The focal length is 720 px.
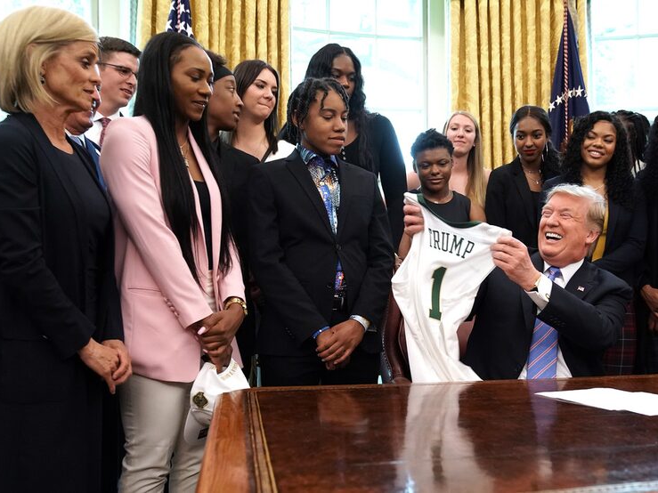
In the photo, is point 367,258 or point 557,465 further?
point 367,258

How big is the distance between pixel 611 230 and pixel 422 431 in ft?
8.07

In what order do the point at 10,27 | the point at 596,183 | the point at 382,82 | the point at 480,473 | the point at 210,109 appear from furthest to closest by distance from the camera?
the point at 382,82, the point at 596,183, the point at 210,109, the point at 10,27, the point at 480,473

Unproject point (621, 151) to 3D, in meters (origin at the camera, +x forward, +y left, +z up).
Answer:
(3.61, -1.47, 0.48)

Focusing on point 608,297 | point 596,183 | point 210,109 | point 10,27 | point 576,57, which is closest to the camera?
point 10,27

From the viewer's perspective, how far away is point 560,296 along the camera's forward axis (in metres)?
2.28

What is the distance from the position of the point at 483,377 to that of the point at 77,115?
64.5 inches

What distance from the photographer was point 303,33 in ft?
22.4

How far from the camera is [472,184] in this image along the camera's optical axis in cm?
434

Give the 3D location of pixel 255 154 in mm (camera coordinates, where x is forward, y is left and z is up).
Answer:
(3242, 326, 412)

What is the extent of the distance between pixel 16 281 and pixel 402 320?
144 centimetres

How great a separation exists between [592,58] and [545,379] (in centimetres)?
594

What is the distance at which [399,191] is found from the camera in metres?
3.50

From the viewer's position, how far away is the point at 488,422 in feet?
4.63

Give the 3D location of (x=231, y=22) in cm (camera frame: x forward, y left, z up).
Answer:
(594, 80, 183)

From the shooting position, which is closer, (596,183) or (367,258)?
(367,258)

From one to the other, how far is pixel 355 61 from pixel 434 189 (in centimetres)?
76

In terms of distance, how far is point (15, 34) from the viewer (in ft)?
6.51

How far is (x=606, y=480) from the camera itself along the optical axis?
1027 millimetres

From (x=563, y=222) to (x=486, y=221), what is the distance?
4.27ft

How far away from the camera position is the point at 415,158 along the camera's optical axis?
3829 millimetres

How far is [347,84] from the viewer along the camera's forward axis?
3421mm

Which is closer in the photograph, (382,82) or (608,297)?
(608,297)
